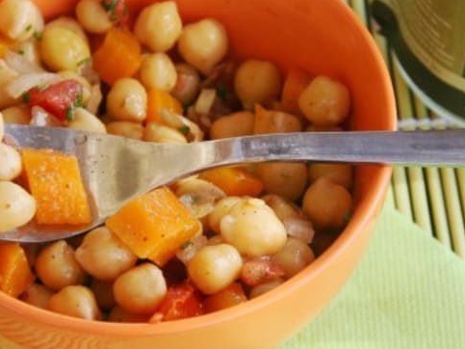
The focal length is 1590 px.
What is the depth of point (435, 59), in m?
0.371
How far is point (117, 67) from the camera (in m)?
0.357
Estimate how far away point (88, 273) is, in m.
0.330
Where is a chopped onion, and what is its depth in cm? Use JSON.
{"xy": [30, 82], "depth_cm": 34.2}
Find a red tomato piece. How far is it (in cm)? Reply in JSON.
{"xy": [179, 304], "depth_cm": 31.7}
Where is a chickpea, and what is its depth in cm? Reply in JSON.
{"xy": [253, 228], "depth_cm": 32.3}
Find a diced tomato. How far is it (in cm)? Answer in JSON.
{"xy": [56, 97], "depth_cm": 33.7}
